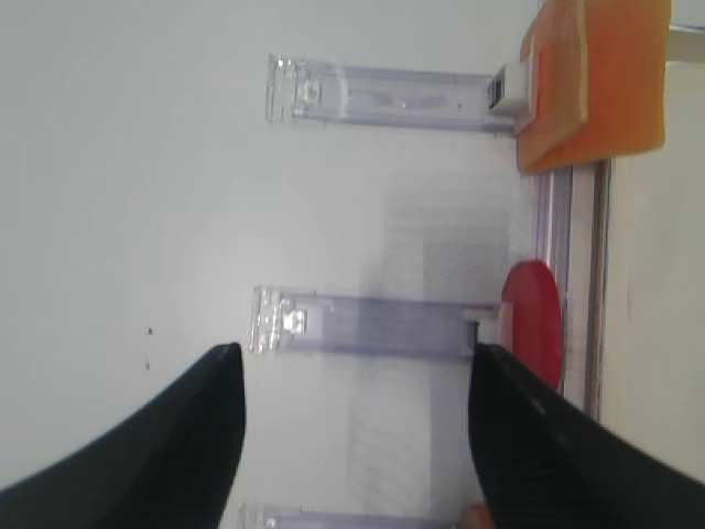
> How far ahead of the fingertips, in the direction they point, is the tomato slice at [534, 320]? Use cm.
I'd say 12.6cm.
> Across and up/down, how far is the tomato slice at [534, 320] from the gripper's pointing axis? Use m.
Shift 0.088m to the right and 0.061m down.
